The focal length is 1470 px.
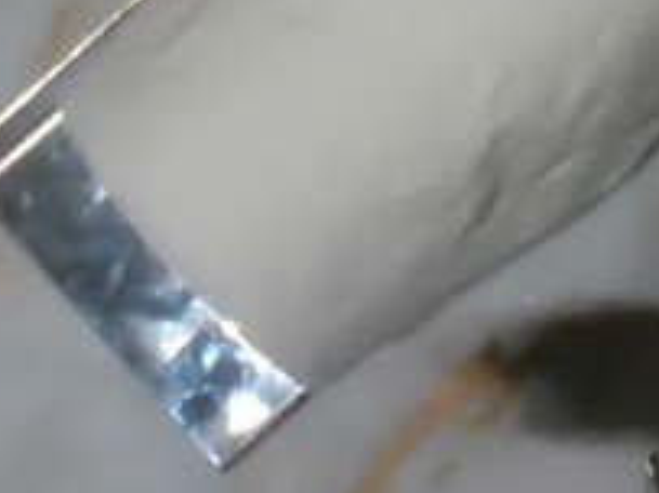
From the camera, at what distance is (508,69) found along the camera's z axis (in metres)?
0.26

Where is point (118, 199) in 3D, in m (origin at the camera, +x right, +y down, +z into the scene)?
(-0.039, -0.009, 0.282)

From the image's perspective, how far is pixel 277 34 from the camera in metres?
0.27

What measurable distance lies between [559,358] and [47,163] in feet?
0.46

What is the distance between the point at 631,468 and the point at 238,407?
100mm

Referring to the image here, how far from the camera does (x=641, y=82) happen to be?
0.27 m

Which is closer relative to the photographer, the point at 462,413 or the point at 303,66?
the point at 303,66

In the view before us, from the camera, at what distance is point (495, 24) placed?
0.26 metres

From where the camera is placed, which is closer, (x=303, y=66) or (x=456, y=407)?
(x=303, y=66)

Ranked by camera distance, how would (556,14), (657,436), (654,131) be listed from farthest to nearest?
(657,436) → (654,131) → (556,14)

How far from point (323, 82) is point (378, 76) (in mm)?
10

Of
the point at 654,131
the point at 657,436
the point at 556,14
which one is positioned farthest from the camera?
the point at 657,436

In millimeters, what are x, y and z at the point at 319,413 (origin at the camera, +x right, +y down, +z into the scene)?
(-2, 42, 376)

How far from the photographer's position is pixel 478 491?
37.5 cm

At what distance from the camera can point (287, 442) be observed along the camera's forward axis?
0.38 metres

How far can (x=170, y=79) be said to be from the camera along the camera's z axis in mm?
286

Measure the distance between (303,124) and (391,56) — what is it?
20 mm

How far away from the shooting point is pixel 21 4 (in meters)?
0.38

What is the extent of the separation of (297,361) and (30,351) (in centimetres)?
13.5

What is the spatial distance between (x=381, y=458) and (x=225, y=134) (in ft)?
0.44

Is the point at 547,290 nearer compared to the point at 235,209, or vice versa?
the point at 235,209

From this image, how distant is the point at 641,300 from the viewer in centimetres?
36.9

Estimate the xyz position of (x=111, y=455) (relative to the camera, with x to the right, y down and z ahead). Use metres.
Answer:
(-0.054, 0.052, 0.383)
